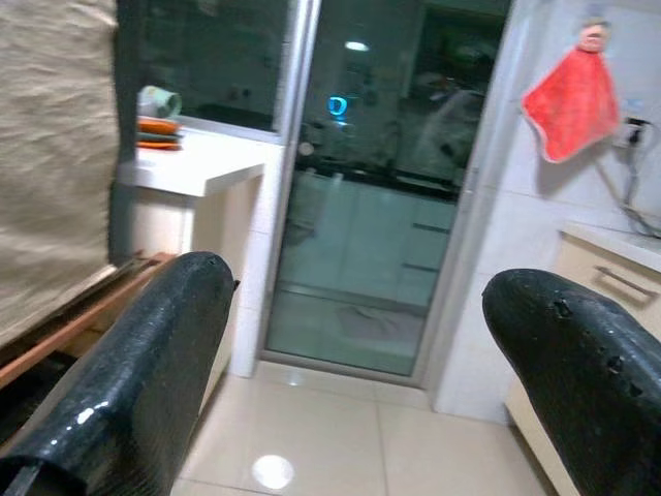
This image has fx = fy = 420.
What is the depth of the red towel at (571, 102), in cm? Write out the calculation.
Real size ≈ 20.4 cm
Endpoints: (555, 66), (590, 145)
Size in pixels = √((590 − 555)² + (145 − 66)²) = 86 px
Depth = focal length × real size / size in pixels = 420 × 20.4 / 86 = 99.6 cm
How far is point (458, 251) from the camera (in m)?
1.226
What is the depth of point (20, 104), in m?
0.410
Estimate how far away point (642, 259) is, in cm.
84.9
